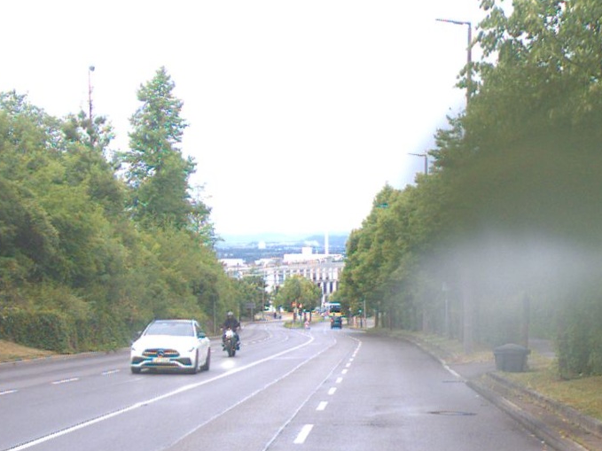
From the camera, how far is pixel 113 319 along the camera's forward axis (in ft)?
204

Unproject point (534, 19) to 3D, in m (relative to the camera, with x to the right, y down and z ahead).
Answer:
(3.01, -2.54, 18.50)

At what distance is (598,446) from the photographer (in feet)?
51.8

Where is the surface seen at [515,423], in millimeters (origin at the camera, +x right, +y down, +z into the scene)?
(3313, 2906, 21804)

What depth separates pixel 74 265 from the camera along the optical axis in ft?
185

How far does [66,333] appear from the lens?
52113 mm

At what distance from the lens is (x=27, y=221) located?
5359cm

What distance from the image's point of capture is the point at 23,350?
49.2 metres

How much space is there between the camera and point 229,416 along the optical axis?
23.2 m

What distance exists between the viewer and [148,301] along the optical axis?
76.6 meters

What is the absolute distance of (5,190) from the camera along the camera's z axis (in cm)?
5284
